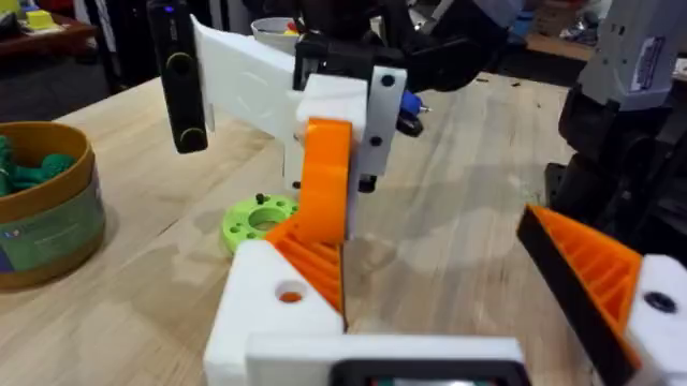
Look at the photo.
(1) If I'm looking through this camera, how far away is the point at 464,109, in meters? Return JSON.
Solution: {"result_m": 0.717}
(2) How far is the point at 283,293 from me, looking through this camera, in meters? Return JSON.
Solution: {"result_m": 0.134}
(3) Assess if the point at 471,180 is at a larger distance from the camera than the point at 506,329. Return JSON.
Solution: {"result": true}
